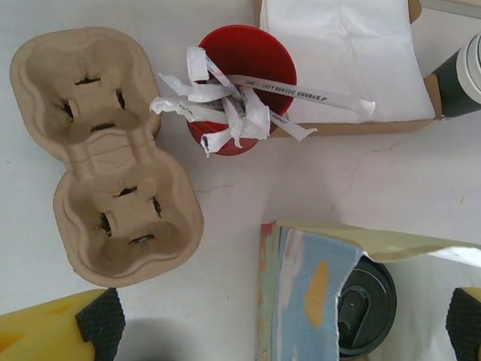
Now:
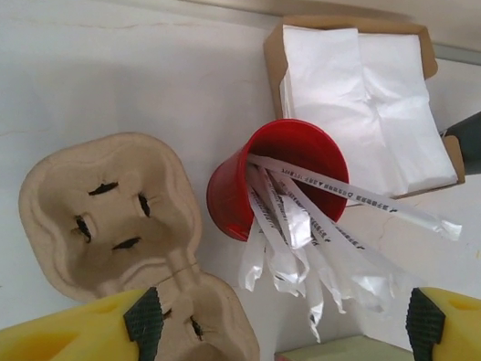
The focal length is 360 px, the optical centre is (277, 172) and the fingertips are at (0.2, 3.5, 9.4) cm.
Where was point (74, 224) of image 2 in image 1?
[58, 102]
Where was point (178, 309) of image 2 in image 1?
[143, 188]
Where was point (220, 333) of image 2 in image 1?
[170, 204]
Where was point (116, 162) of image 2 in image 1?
[94, 53]
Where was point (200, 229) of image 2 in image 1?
[158, 113]
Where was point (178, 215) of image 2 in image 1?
[143, 103]
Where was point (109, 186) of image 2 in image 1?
[93, 80]
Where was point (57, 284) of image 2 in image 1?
[33, 134]
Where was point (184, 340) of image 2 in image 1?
[144, 214]
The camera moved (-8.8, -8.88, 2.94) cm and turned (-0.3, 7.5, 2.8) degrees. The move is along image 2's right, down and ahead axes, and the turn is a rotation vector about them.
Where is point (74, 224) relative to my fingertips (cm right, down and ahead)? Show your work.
In image 1: (58, 102)
Lens distortion: small
Corrected for the turn = (58, 102) rotated by (0.3, -7.5, -2.8) degrees = (-17, 106)
Disparity in y = 106 - 224 = -118 px
Pixels from centre = 106 - 172 = -66 px
Depth = (focal length * move down - pixels from centre * move ahead) / disparity = (360 * (-8.88) - (-66) * 2.94) / (-118) = (-3196.8 - (-194.04)) / (-118) = -3002.76 / (-118) = 25.4 cm
Right of the camera = (x - centre x) * depth / focal length = (74 - 277) * 25.4 / 360 = -14.3 cm
Down from the camera = (y - centre y) * depth / focal length = (224 - 172) * 25.4 / 360 = 3.7 cm
From the fingertips = (right, down, depth) - fingertips = (-14.3, 3.7, 25.4) - (0.2, 3.5, 9.4) = (-14.5, 0.2, 16.0) cm
Between the fingers? no
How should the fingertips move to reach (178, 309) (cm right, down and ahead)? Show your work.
In image 1: (143, 188)
Lens distortion: small
Corrected for the turn = (143, 188) rotated by (0.3, -7.5, -2.8) degrees = (87, 195)
Disparity in y = 195 - 309 = -114 px
Pixels from centre = 195 - 172 = 23 px
Depth = (focal length * move down - pixels from centre * move ahead) / disparity = (360 * (-8.88) - 23 * 2.94) / (-114) = (-3196.8 - 67.62) / (-114) = -3264.42 / (-114) = 28.6 cm
Right of the camera = (x - centre x) * depth / focal length = (178 - 277) * 28.6 / 360 = -7.9 cm
Down from the camera = (y - centre y) * depth / focal length = (309 - 172) * 28.6 / 360 = 10.9 cm
From the fingertips = (right, down, depth) - fingertips = (-7.9, 10.9, 28.6) - (0.2, 3.5, 9.4) = (-8.1, 7.4, 19.2) cm
Between the fingers? no
